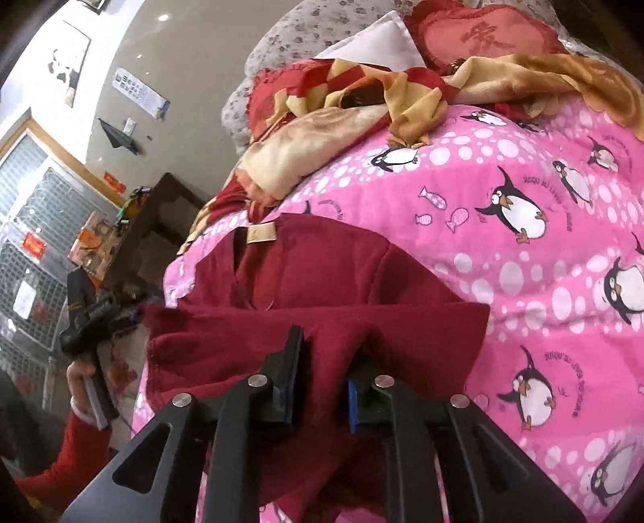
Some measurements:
1. the point at [438, 242] or the point at [237, 85] nearer to camera
The point at [438, 242]
2. the depth at the point at [285, 299]?
212 mm
3. the depth at the point at [365, 263]?
166 mm
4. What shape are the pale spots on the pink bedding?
Round dots
5. Estimate depth: the pink penguin blanket at pixel [524, 169].
129 mm
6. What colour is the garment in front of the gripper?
Dark red
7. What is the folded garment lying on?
It is lying on a bed with patterned bedding.
